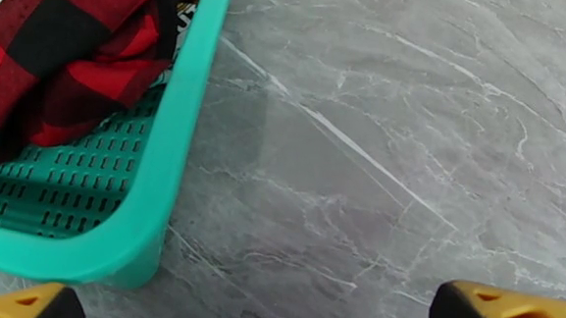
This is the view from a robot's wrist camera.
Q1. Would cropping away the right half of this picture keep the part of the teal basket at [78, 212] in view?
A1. Yes

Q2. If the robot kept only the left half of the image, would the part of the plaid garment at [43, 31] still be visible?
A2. Yes

